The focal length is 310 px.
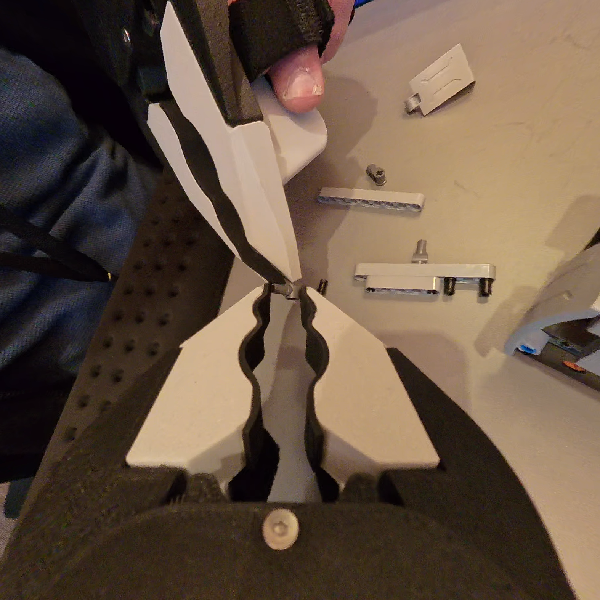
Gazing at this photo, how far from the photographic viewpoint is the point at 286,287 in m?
0.15

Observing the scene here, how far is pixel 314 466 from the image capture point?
5.93 inches

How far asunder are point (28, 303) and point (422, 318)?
0.862ft

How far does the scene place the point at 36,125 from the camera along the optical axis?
220mm

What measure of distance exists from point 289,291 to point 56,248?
0.600ft

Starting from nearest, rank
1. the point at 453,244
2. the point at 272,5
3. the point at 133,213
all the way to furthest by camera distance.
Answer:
1. the point at 272,5
2. the point at 453,244
3. the point at 133,213

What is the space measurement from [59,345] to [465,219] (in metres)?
0.30

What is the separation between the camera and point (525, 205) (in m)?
0.17

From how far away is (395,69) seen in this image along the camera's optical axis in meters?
0.26

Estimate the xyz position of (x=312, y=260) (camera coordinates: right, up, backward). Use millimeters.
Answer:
(8, 25, -209)

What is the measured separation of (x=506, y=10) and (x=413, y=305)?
9.36 inches

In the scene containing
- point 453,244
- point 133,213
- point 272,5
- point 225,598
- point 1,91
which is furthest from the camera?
point 133,213

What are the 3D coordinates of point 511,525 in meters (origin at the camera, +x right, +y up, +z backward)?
(0.037, -0.040, -0.053)

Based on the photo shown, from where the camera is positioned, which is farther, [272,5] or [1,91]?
[1,91]

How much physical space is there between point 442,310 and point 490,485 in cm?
11.7

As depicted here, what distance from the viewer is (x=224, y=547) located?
44 millimetres

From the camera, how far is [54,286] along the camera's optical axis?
0.730 ft

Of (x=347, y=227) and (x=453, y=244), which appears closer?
(x=453, y=244)

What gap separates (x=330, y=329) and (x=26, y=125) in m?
0.27

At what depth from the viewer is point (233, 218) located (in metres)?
0.15

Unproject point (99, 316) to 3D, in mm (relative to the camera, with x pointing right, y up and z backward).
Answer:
(-168, -15, -248)

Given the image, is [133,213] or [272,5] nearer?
[272,5]

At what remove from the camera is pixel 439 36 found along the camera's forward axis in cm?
25.6
